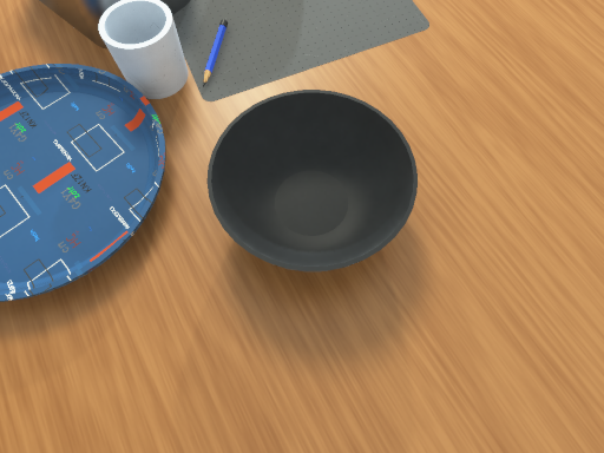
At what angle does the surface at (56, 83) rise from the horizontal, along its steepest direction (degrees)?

37°

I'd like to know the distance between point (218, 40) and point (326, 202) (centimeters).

20 centimeters

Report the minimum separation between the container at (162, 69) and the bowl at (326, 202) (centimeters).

10 centimeters

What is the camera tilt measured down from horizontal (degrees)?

66°

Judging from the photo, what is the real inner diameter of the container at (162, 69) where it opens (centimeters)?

5 centimeters

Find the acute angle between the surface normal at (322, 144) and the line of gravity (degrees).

43°

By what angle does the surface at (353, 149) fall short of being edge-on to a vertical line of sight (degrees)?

43°

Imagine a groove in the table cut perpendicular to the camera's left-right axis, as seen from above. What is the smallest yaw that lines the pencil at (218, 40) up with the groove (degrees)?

10°

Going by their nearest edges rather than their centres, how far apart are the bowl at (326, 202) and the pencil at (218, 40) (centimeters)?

9 centimeters

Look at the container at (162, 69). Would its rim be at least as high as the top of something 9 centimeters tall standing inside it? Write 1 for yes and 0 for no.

0

